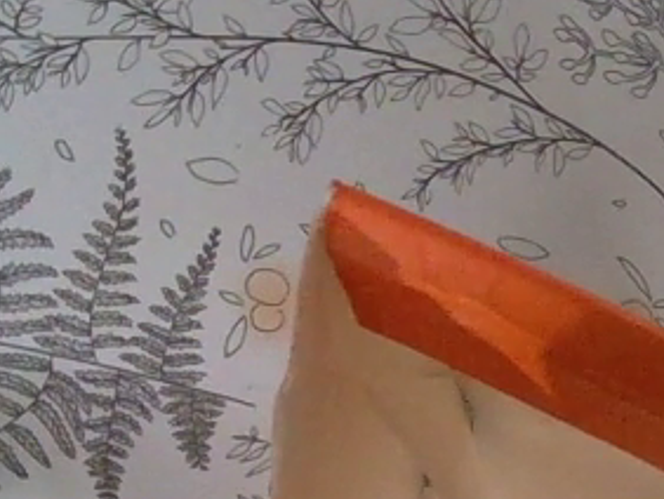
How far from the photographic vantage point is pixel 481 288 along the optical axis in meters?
0.07

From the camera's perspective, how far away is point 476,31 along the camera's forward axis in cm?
20.8

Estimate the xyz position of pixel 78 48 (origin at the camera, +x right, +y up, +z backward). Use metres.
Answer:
(-0.051, 0.041, -0.206)

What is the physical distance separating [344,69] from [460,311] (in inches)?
5.66

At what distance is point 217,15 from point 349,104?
3.3 cm

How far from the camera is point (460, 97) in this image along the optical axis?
0.672 feet

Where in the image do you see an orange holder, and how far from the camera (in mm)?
(660, 389), 65 mm

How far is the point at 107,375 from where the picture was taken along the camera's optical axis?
7.57 inches

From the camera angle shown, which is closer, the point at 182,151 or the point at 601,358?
the point at 601,358

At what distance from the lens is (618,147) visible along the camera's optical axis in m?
0.20

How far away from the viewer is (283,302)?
7.70 inches

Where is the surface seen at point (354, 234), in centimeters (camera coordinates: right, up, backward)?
(0.2, 0.1, -7.0)

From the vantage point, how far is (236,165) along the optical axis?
0.20 meters

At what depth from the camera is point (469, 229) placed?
0.653 feet

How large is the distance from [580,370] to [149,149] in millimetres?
149

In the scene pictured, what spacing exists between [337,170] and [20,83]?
0.07m
